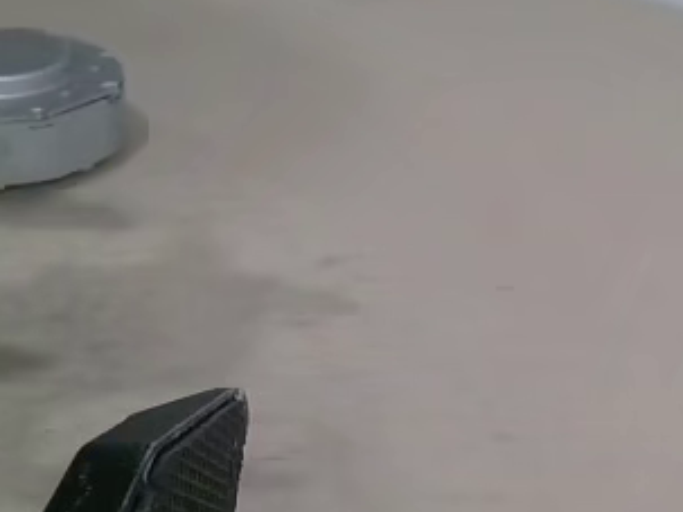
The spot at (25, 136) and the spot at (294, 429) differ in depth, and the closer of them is the spot at (294, 429).
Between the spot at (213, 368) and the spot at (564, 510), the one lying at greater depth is the spot at (213, 368).
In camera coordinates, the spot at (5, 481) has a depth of 20.0 cm.
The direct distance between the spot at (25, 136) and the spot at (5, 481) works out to 14.5 cm.
